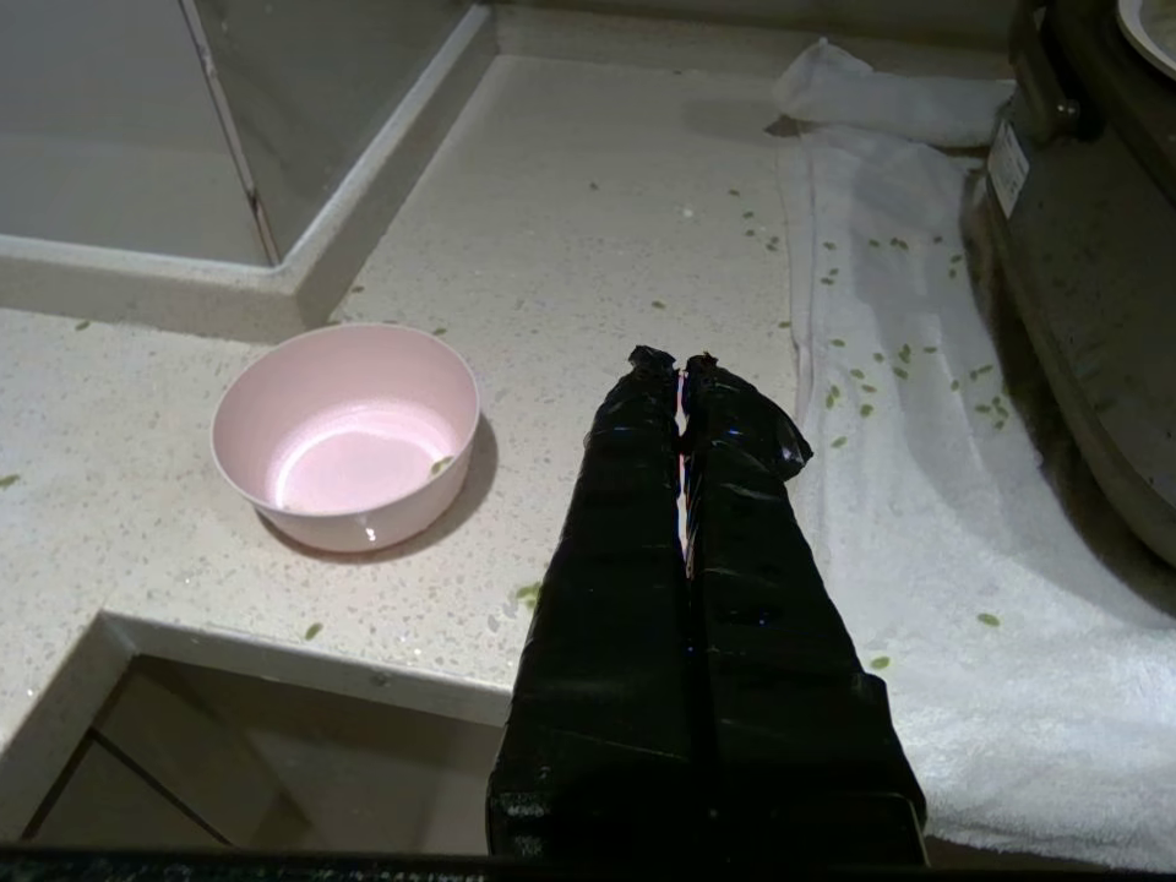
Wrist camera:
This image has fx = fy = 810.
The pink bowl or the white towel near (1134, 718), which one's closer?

the white towel

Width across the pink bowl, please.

11.9 cm

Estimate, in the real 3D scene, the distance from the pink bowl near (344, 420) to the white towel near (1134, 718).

38.3 cm

